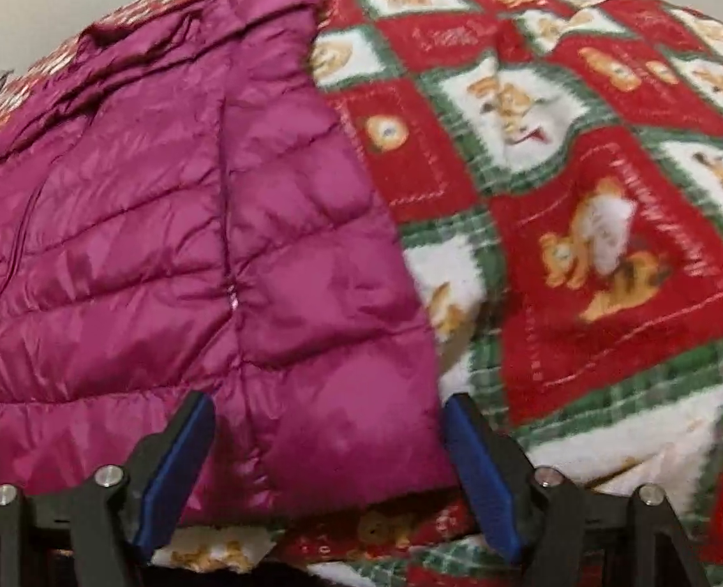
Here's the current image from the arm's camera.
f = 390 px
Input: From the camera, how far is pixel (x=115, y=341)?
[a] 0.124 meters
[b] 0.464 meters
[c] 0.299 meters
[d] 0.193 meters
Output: [a] 0.124 meters
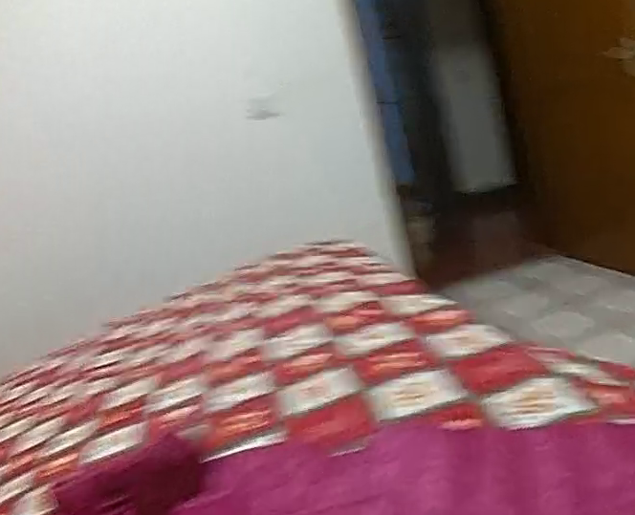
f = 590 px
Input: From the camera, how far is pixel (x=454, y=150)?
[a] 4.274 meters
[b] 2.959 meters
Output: [a] 4.274 meters
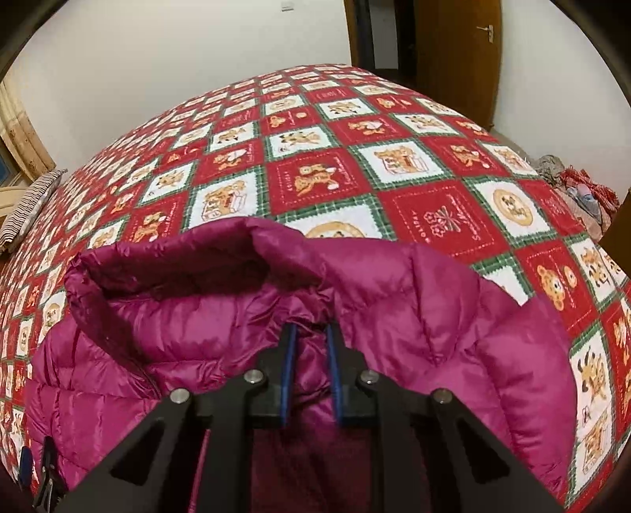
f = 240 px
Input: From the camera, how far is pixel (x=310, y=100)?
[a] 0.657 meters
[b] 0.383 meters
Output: [b] 0.383 meters
